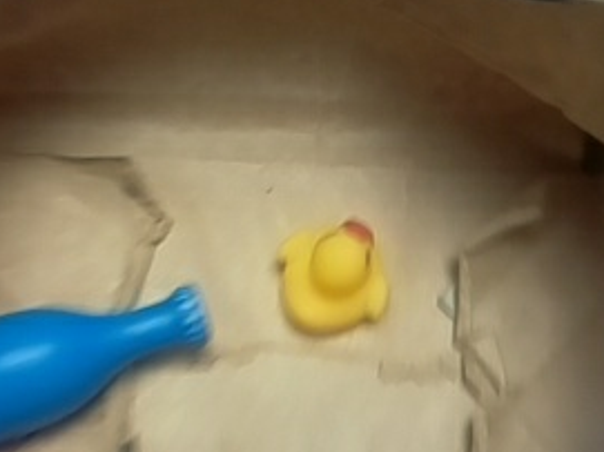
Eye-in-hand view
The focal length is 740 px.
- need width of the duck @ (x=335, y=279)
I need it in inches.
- Something like 1.2 inches.
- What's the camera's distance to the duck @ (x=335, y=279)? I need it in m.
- Around 0.216 metres.
